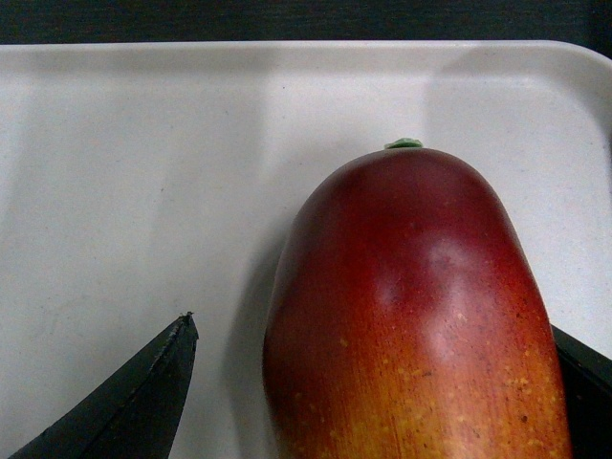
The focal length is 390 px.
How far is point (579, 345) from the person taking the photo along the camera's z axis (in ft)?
0.271

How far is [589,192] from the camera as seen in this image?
115 mm

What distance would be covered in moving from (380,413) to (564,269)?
0.262ft

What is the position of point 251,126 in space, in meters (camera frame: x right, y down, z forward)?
(-0.021, -0.038, 0.131)

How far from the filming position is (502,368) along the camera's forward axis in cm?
6.5

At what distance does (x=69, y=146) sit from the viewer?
0.450ft

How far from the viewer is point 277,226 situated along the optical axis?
0.123 meters

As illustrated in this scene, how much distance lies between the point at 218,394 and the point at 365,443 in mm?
61

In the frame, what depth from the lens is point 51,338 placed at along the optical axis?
0.123 m

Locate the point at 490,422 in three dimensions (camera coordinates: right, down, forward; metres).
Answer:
(0.028, 0.030, 0.062)

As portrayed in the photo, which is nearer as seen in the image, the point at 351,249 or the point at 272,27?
the point at 351,249

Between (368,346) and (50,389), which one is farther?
(50,389)

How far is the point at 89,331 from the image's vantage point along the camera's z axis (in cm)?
12.2

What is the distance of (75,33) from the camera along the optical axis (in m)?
0.147

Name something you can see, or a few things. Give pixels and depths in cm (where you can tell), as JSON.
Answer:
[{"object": "small green stem stub", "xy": [404, 143]}, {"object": "mango", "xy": [417, 316], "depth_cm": 6.6}]

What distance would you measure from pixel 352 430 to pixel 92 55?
0.147 m

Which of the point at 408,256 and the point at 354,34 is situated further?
the point at 354,34

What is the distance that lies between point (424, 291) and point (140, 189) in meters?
0.104
